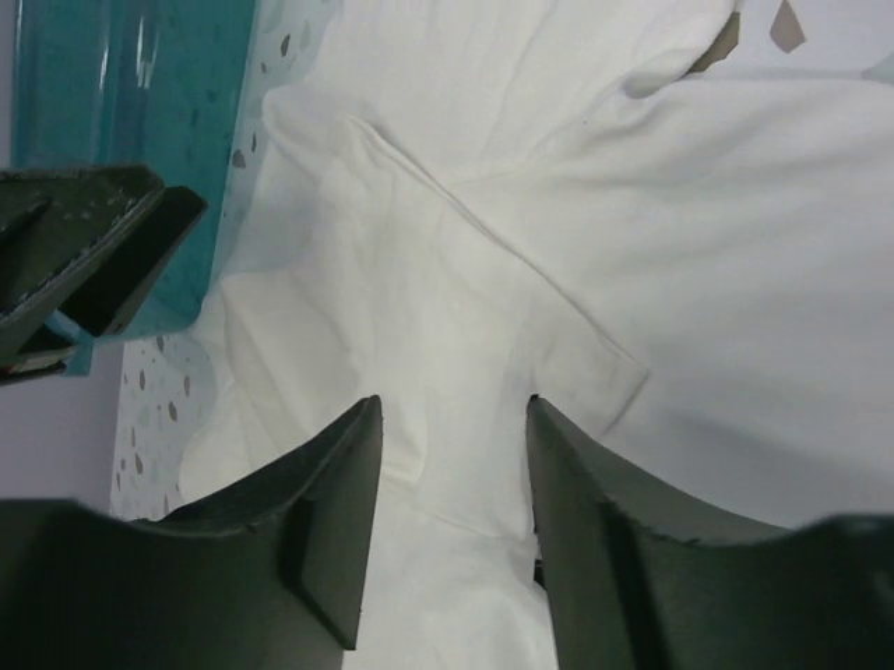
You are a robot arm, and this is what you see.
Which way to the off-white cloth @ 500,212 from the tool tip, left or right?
Should be right.
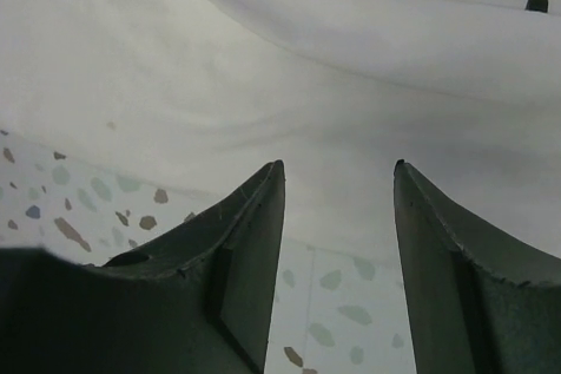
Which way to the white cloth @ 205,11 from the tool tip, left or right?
Should be left.
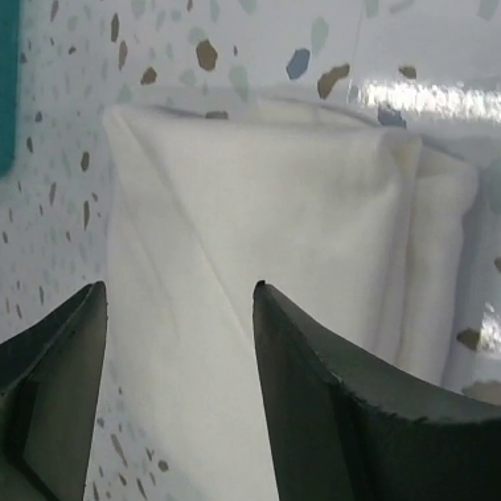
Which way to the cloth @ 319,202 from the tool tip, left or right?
Should be right.
